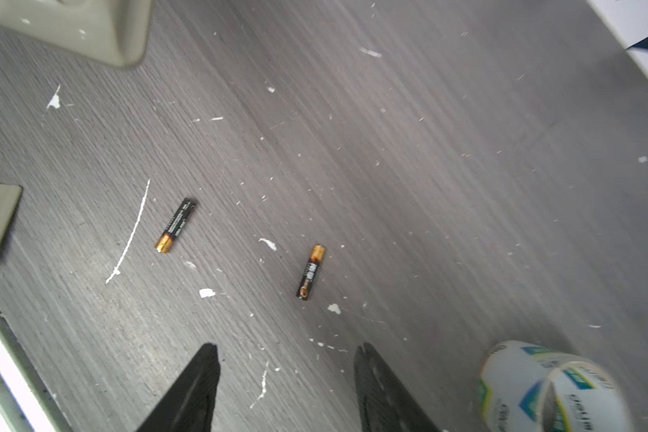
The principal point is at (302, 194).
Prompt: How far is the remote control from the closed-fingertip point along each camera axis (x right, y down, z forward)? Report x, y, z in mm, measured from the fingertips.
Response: [-74, -111, -5]

